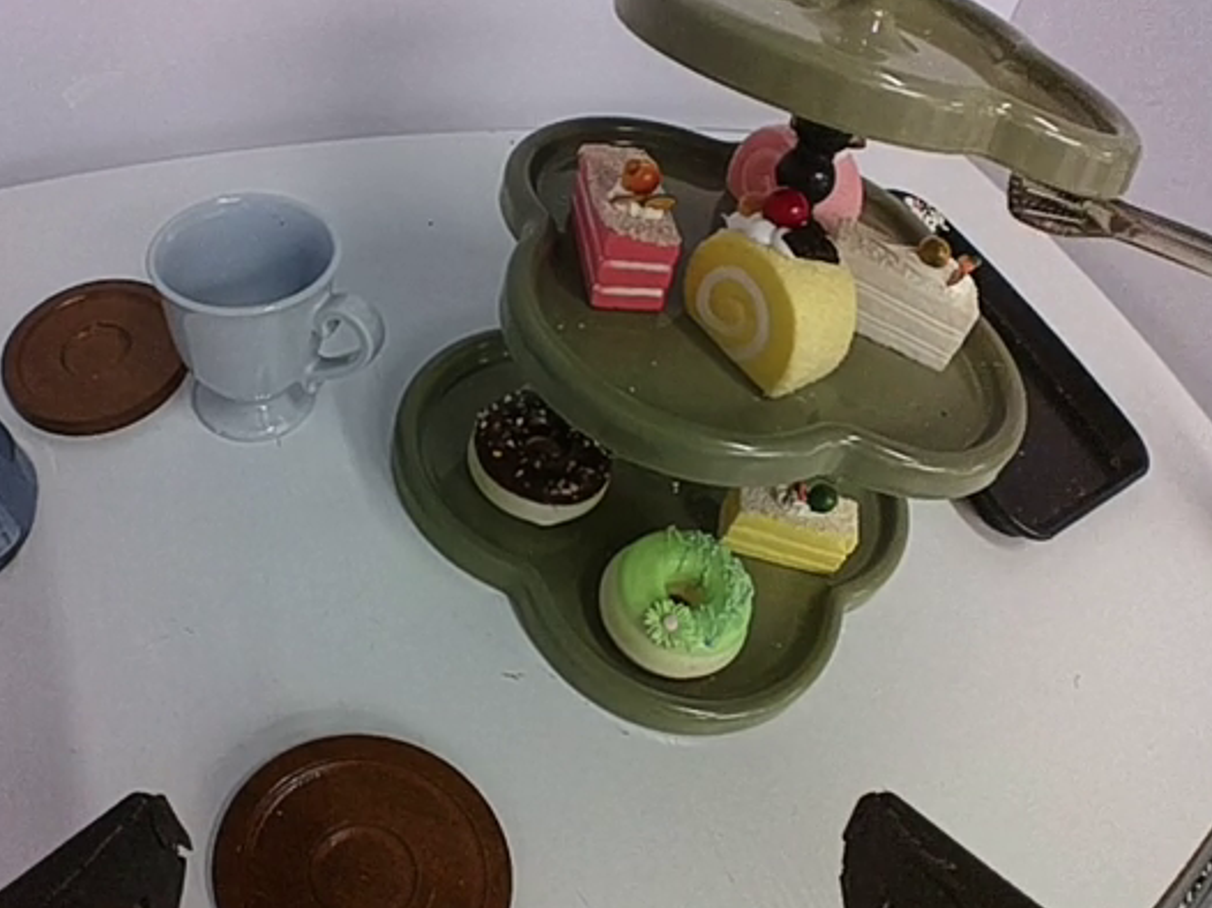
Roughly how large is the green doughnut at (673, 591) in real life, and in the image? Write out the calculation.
Physical span ≈ 6.5 cm
Opposite edges: (638, 543), (721, 667)
Apparent span = sqrt((721 - 638)^2 + (667 - 543)^2) = 149 px
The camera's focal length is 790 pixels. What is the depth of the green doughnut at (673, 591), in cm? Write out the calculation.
Distance from the camera = focal length * physical span / apparent span = 790 * 6.5 / 149 = 34.5 cm
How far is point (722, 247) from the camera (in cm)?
25.0
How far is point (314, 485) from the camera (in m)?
0.366
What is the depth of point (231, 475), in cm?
36.0
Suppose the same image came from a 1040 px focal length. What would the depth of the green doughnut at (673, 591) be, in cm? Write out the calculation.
Distance from the camera = focal length * physical span / apparent span = 1040 * 6.5 / 149 = 45.4 cm
